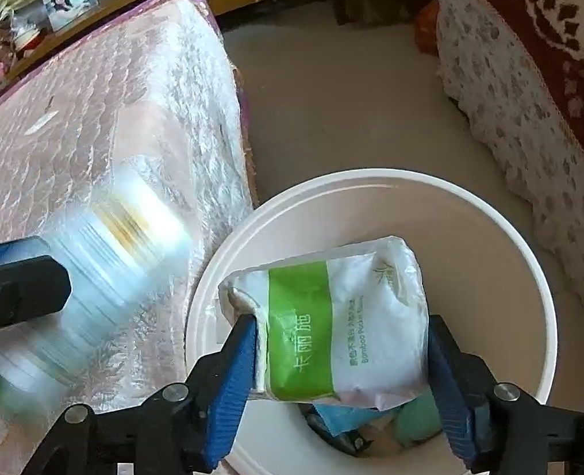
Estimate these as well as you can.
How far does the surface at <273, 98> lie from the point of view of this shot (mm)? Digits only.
1039
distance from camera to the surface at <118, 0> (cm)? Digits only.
107.7
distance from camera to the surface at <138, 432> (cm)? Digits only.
6.3
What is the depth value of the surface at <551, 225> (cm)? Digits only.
50.0
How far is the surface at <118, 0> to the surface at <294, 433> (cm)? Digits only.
155.8
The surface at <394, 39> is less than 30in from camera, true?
no
